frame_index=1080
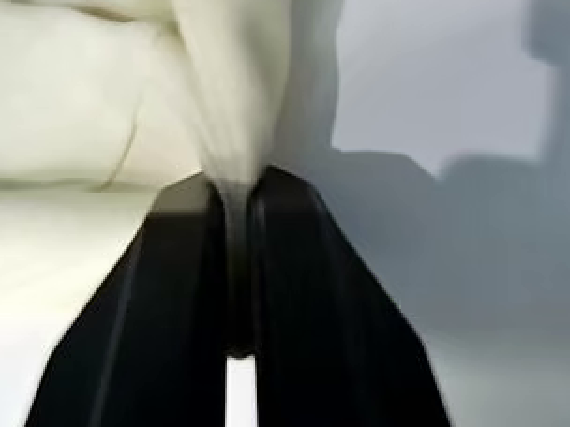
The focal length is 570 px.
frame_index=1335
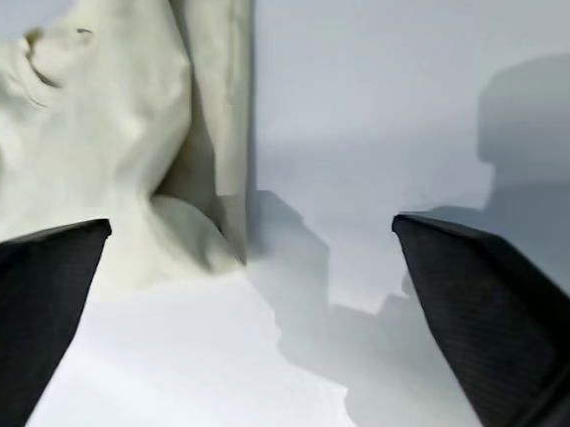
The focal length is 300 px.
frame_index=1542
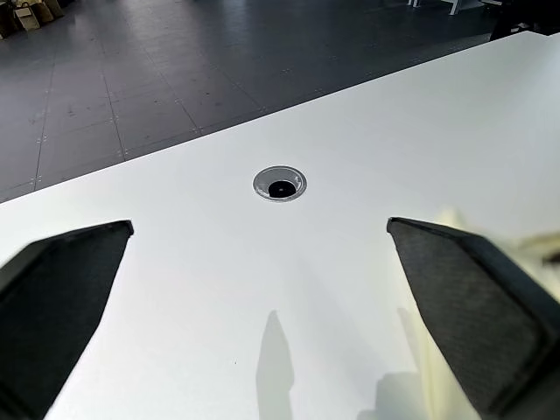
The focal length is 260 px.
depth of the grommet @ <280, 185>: 31.4 centimetres
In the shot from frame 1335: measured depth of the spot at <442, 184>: 10.1 centimetres
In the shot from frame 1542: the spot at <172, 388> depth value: 17.7 centimetres
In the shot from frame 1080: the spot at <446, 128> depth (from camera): 9.5 centimetres
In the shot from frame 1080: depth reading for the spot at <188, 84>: 8.9 centimetres
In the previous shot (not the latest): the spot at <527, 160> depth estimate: 9.2 centimetres
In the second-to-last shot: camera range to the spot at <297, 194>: 12.8 centimetres
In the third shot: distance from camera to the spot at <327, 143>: 36.2 centimetres
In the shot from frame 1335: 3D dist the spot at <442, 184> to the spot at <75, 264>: 11.4 centimetres
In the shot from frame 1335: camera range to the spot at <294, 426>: 11.4 centimetres
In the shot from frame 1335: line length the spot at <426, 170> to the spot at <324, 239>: 4.3 centimetres
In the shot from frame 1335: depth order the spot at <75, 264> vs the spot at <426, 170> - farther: the spot at <426, 170>
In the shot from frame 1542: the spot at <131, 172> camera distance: 34.3 centimetres
